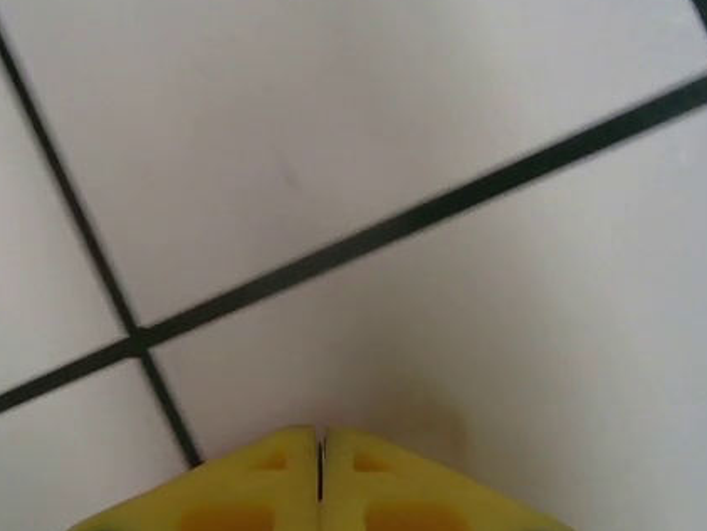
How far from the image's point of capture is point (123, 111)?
0.108 m

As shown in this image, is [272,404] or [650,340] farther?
[272,404]

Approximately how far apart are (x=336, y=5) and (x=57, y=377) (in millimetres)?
86

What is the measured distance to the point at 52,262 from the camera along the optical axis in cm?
11.9

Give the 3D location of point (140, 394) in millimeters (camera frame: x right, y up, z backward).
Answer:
(-38, -23, -119)

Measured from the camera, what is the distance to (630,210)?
0.088 m

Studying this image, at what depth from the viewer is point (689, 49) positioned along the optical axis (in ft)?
0.269

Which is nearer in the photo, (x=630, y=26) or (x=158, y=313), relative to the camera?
(x=630, y=26)

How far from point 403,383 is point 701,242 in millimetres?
45

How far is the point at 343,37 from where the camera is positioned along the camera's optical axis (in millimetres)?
94

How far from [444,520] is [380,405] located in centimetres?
3.3

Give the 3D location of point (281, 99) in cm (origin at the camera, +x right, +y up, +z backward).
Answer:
(-1.1, 2.5, -9.9)

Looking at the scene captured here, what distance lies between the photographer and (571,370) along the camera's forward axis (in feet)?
0.312

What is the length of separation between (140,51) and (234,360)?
53 mm

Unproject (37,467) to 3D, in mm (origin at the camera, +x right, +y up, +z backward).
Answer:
(-63, -40, -131)

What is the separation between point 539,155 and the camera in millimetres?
90

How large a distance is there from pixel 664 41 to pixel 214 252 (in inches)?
2.81

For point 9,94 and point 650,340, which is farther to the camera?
point 9,94

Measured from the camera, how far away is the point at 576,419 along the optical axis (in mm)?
97

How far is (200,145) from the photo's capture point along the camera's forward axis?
0.344 feet
